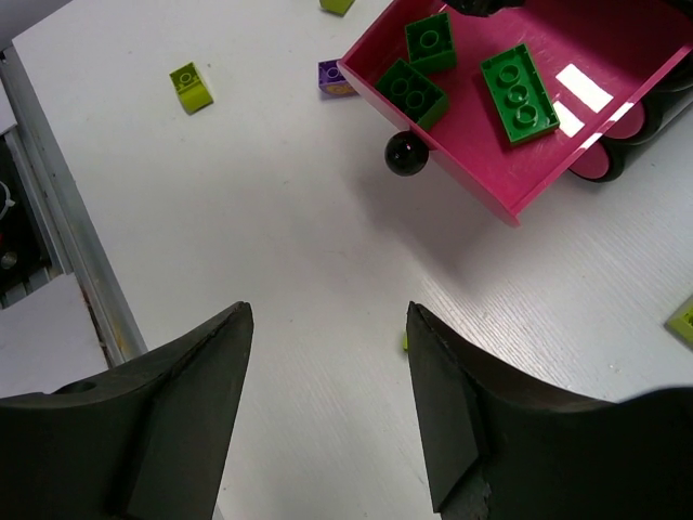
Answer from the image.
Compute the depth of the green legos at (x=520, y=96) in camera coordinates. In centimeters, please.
27.9 centimeters
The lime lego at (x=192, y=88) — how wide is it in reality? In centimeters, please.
3.3 centimeters
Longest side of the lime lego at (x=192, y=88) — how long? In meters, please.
0.054 meters
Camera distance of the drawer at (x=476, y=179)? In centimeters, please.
25.2 centimeters
